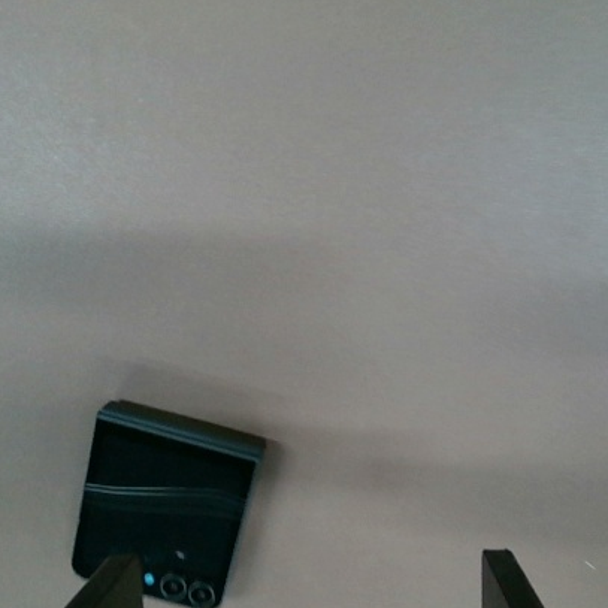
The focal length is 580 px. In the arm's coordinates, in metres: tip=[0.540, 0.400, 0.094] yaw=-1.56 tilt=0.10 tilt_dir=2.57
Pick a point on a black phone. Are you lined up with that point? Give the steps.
Black phone: pixel (166, 507)
Where the gripper would land: (334, 447)
Offset right in the picture ~ -0.071 m
Offset up in the picture ~ -0.022 m
Picture right, in the arm's axes = (cos(yaw), sin(yaw)) = (cos(-1.56), sin(-1.56)) = (0.011, -1.000)
Picture up, in the arm's axes = (-sin(yaw), cos(yaw)) = (1.000, 0.011)
Move = offset right * picture right + offset up * picture up = -0.071 * (0.011, -1.000) + (-0.022) * (1.000, 0.011) = (-0.023, 0.071) m
Target = tip + move = (0.540, 0.400) + (-0.023, 0.071) = (0.517, 0.471) m
Distance to move = sqrt((-0.023)**2 + 0.071**2) = 0.075 m
Lined up (within 0.02 m)? 0.075 >= 0.02, so no
